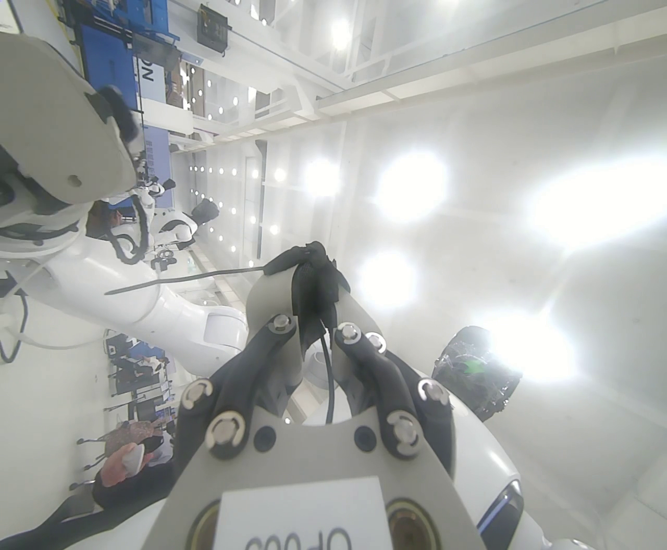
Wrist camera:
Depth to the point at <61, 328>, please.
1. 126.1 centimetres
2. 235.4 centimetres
2.
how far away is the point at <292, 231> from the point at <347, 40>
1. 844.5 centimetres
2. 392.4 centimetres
2.
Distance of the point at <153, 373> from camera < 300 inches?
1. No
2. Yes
2.
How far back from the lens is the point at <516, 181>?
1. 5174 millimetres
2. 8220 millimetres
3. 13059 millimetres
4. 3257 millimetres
4.
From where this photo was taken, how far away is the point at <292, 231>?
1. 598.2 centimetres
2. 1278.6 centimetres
1.
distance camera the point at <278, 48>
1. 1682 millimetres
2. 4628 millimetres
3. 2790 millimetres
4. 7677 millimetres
2.
